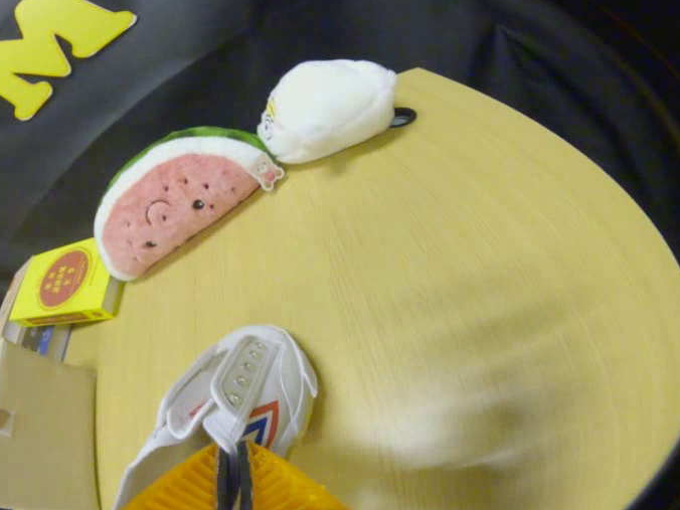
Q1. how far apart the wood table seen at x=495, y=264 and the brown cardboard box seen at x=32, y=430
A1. approximately 0.496 metres

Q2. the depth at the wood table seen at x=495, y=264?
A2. approximately 0.242 metres

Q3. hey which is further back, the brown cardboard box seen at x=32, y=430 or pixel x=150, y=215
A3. pixel x=150, y=215

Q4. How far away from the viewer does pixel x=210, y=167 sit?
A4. approximately 0.361 metres

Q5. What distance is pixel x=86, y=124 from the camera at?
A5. approximately 0.465 metres

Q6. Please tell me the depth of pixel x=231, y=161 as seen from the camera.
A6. approximately 0.370 metres

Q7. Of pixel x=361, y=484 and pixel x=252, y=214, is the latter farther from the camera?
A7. yes

